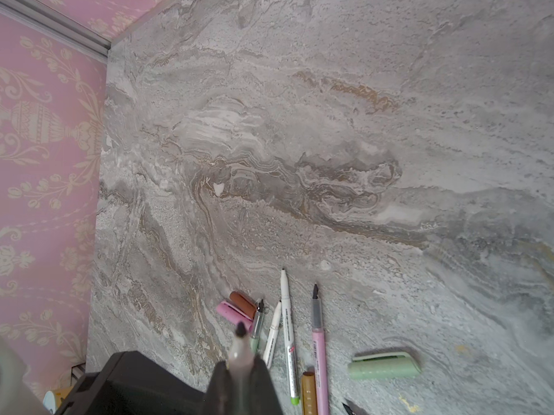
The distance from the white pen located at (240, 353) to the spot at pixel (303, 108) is 28.4cm.
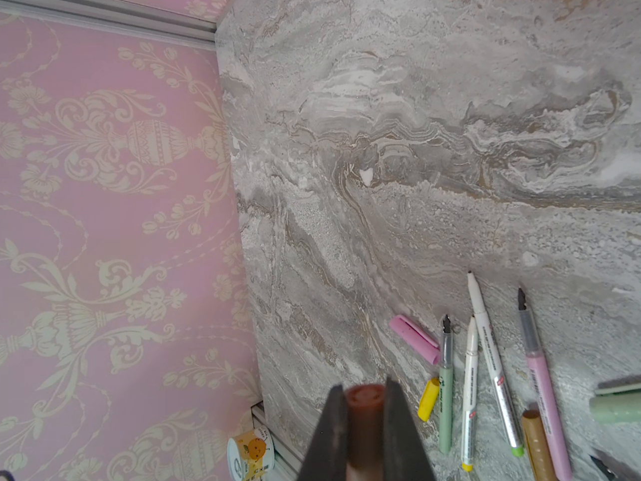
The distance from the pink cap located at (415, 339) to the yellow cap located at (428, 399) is 5.1cm.
